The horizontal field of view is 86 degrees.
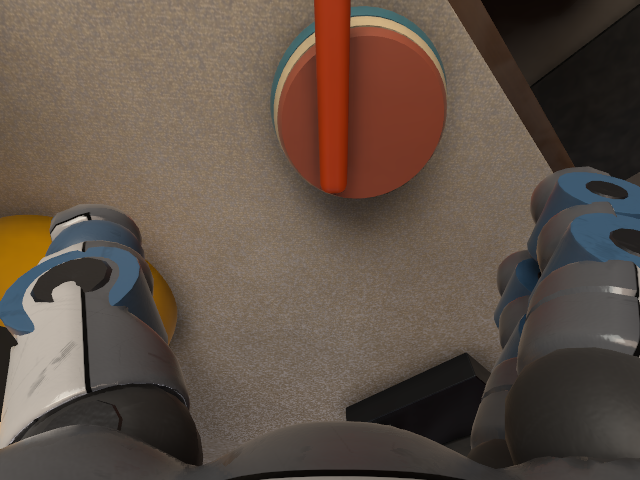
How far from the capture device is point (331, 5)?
20.1 centimetres

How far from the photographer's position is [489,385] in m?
0.085

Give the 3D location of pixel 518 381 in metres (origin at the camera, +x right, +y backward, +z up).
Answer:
(0.030, -0.053, -0.022)

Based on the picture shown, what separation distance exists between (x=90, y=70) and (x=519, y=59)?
3.468ft

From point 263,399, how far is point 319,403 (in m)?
0.099

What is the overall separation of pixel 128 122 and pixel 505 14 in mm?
991

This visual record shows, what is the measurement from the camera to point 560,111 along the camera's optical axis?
1.018 m

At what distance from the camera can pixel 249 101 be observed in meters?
0.302

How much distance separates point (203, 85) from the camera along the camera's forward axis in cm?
29.4

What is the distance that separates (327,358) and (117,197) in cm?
36.0

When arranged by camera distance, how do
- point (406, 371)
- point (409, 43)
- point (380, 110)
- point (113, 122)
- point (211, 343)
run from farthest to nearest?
point (406, 371), point (211, 343), point (113, 122), point (380, 110), point (409, 43)

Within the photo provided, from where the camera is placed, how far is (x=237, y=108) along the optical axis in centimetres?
30.6

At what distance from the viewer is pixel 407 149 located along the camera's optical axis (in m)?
0.271

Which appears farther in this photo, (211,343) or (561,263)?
(211,343)

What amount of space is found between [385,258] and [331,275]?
6.9 centimetres

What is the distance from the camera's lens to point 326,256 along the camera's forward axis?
1.336 feet

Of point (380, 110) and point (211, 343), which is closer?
point (380, 110)

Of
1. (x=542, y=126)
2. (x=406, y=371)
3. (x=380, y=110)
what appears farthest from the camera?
(x=406, y=371)

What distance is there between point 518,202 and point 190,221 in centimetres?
35.1

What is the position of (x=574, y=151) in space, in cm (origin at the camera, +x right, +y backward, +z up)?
(80.6, -109.2, 28.0)

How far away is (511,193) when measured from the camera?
13.96 inches

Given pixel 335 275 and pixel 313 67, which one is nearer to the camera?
pixel 313 67

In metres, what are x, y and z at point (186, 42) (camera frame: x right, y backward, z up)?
(-0.107, -0.275, 0.158)
